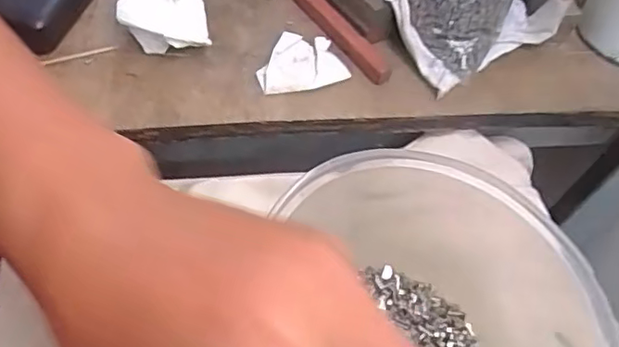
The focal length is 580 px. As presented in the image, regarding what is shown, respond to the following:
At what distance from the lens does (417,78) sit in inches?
14.19

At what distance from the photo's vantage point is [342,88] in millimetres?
344

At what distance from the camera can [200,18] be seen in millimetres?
333

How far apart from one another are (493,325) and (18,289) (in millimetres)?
254

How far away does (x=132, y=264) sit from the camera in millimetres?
133

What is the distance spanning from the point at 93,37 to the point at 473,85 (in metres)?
0.239

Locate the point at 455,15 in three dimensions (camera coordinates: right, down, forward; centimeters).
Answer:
(8.7, -9.5, 34.6)

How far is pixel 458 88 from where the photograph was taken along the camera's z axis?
0.361 m

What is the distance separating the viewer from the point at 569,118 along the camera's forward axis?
1.202 ft

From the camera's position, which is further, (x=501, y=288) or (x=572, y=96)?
(x=572, y=96)

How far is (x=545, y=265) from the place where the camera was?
31.4cm

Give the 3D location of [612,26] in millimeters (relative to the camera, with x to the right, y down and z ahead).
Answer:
(198, -97, 383)

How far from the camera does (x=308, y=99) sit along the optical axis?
0.335 metres

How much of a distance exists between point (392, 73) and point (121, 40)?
16.7 cm

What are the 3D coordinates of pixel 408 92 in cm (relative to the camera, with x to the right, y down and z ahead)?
(6.0, -4.9, 35.2)

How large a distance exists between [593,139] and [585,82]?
0.241 feet

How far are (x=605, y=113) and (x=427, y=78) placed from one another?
11.4cm

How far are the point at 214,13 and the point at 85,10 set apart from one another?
82 millimetres

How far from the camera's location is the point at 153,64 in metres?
0.336
